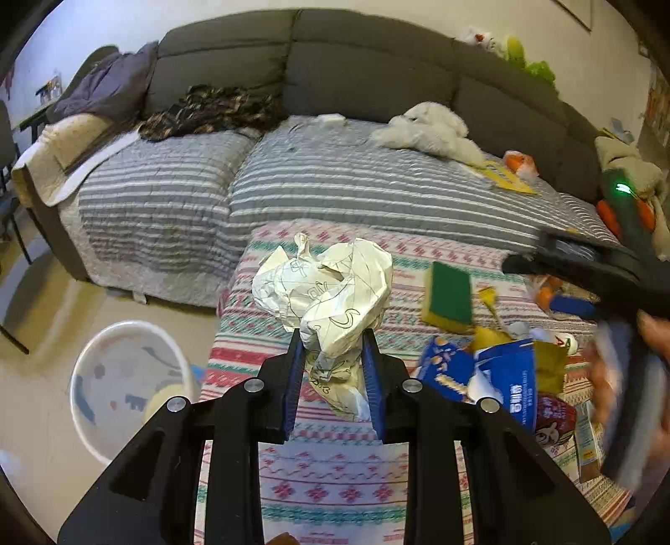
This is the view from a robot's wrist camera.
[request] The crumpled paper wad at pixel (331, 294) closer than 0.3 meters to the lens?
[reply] Yes.
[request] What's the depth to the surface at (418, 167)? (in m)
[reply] About 0.458 meters.
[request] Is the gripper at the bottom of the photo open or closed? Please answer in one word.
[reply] Closed
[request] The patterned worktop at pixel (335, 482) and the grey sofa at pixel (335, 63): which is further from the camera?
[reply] The grey sofa.
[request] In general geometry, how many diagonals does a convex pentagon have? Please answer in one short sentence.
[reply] A convex pentagon has five diagonals.
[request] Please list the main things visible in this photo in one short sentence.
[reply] The photo shows a sofa with a striped cover, a patterned tablecloth, a crumpled piece of paper, a green and yellow sponge, several colourful packets, a white bin and black gripper jaws.
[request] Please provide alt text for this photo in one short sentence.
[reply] A black gripper holds a crumpled sheet of paper above a patterned tablecloth in a living room.
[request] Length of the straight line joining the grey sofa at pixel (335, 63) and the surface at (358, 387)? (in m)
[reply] About 0.881 meters.
